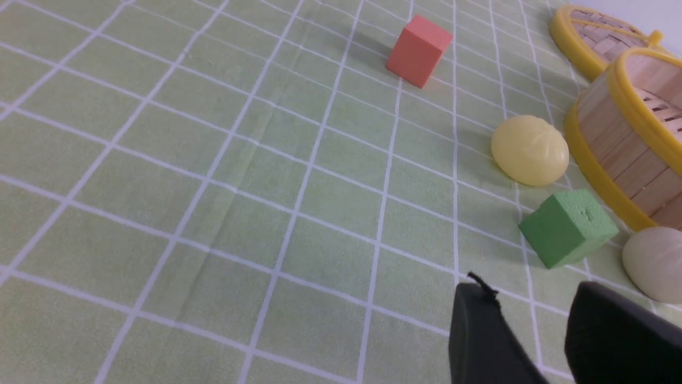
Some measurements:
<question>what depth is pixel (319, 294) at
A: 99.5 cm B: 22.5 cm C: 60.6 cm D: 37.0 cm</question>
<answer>B</answer>
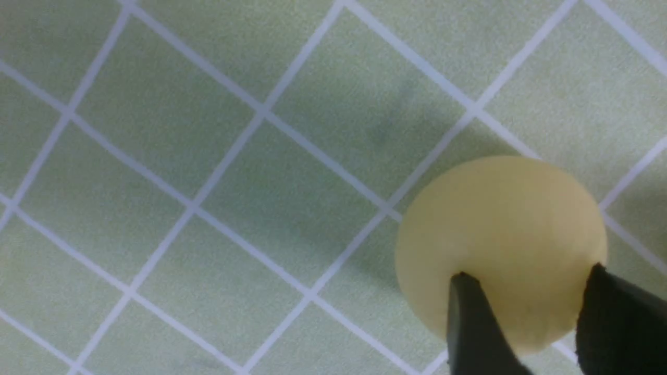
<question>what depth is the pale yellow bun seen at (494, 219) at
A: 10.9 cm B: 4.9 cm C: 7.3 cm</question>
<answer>A</answer>
